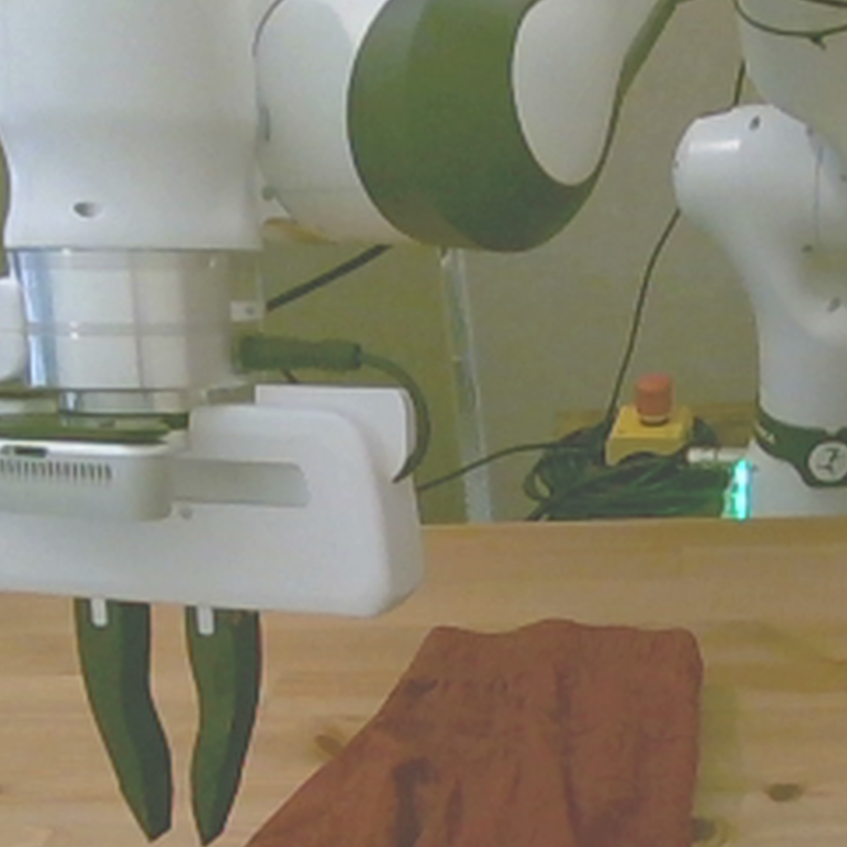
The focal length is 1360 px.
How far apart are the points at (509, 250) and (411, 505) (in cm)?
9.9
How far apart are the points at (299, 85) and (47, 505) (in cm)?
17.7
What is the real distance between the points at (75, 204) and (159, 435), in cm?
7.9
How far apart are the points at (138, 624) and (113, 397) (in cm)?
9.7
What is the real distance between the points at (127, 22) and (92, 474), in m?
0.155
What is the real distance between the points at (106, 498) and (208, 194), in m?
0.116
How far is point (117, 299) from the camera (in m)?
0.444
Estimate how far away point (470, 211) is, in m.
0.465
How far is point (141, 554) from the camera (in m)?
0.493
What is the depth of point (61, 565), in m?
0.503
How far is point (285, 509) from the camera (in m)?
0.474
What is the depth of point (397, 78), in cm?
44.5
